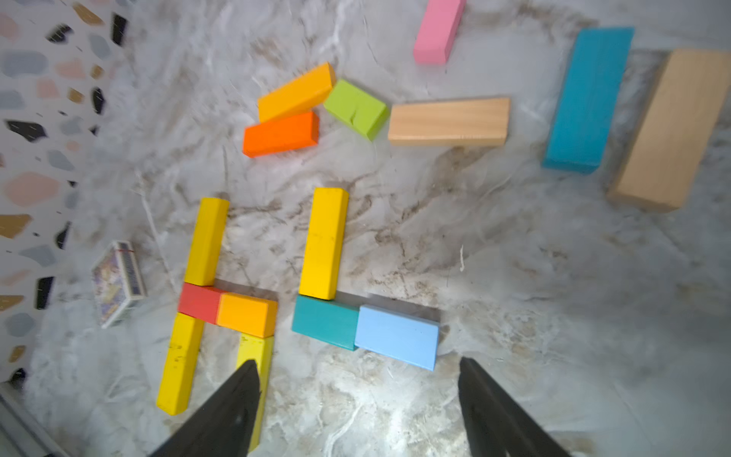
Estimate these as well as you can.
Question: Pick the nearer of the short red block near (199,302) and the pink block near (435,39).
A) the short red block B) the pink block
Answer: B

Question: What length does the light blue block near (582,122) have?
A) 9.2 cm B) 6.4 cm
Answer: A

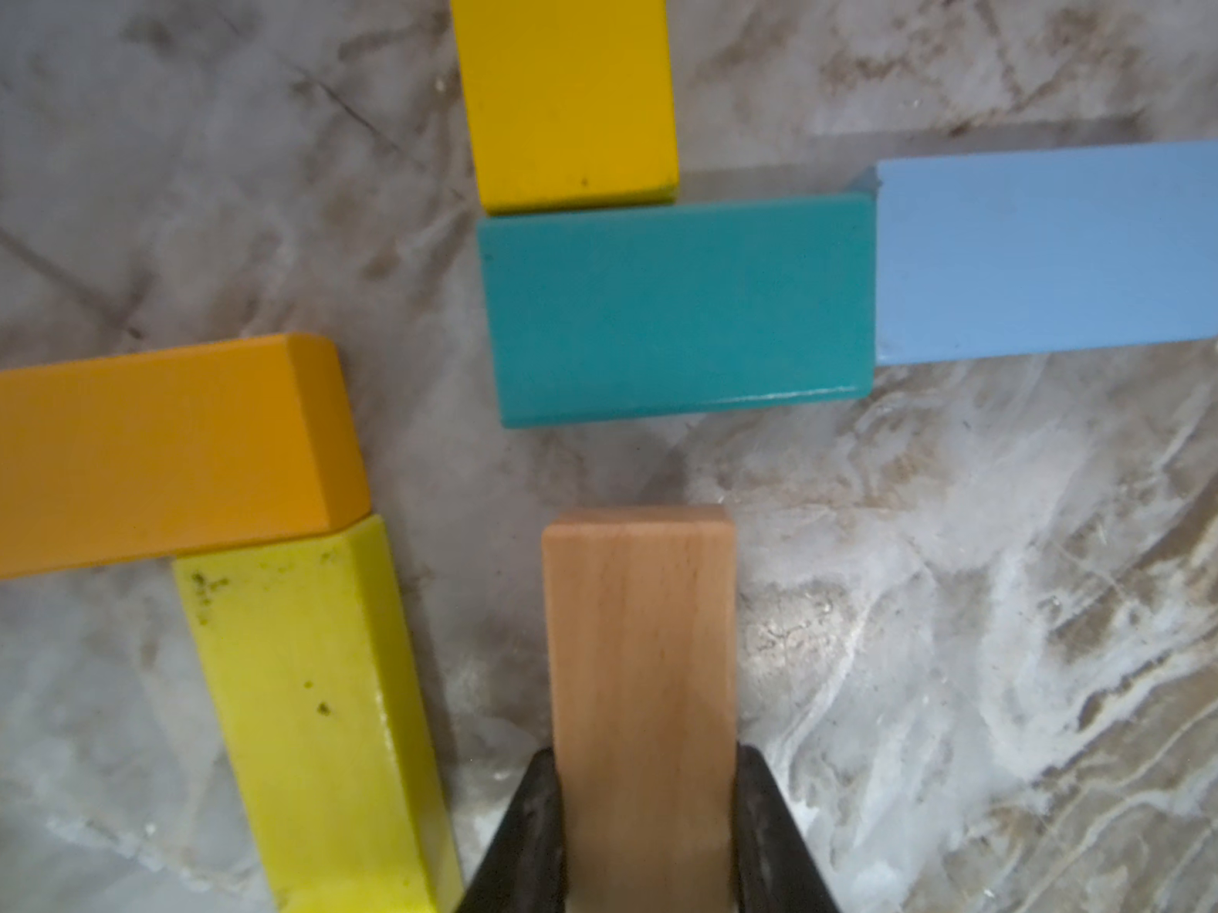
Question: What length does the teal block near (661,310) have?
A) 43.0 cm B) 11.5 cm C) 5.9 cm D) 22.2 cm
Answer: C

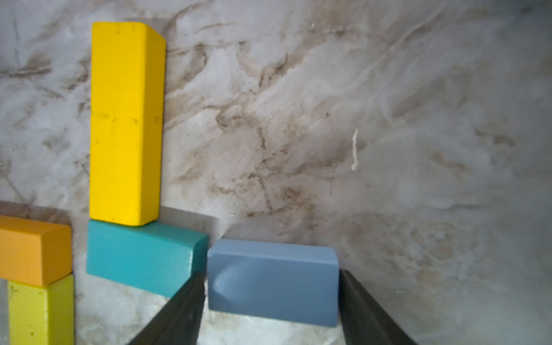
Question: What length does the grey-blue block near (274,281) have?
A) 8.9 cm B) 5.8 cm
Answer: B

